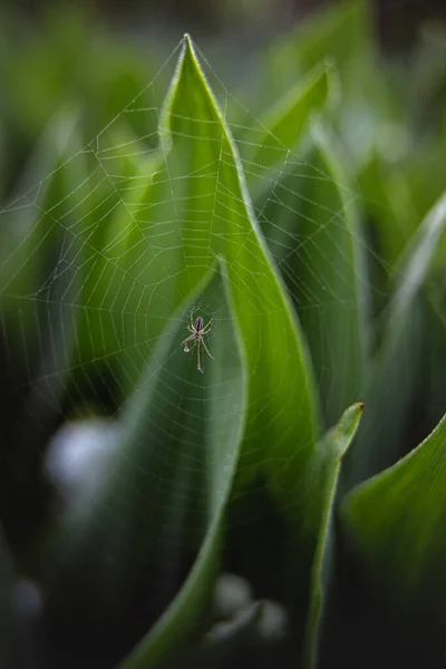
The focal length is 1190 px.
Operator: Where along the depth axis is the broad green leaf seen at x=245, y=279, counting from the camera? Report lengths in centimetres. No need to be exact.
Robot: 26 centimetres or so.
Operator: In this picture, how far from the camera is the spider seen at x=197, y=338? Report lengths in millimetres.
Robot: Depth: 276 millimetres.
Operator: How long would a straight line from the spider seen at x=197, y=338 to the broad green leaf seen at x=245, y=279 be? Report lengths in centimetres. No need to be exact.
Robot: Around 3 centimetres, point to point.
